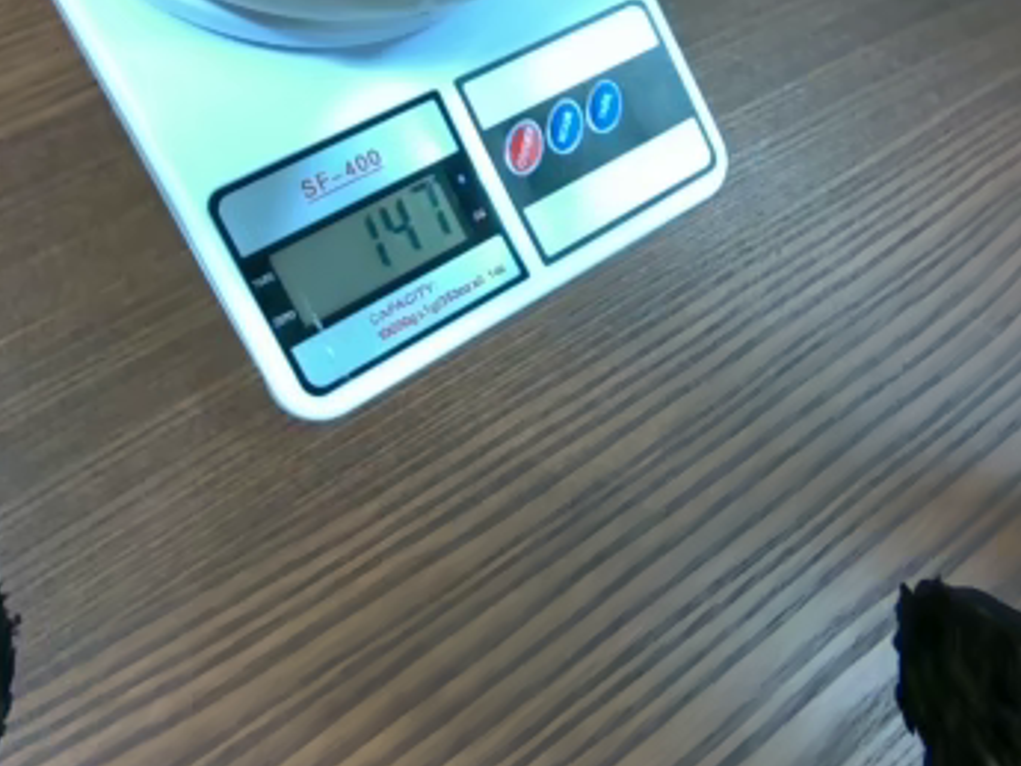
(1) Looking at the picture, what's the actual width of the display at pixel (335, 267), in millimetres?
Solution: approx. 21mm
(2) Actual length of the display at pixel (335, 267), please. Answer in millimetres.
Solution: approx. 49mm
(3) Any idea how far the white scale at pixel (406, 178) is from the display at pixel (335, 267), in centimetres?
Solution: approx. 3.0cm
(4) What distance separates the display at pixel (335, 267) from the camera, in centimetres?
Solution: approx. 23.9cm
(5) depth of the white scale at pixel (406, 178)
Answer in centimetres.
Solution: approx. 24.8cm
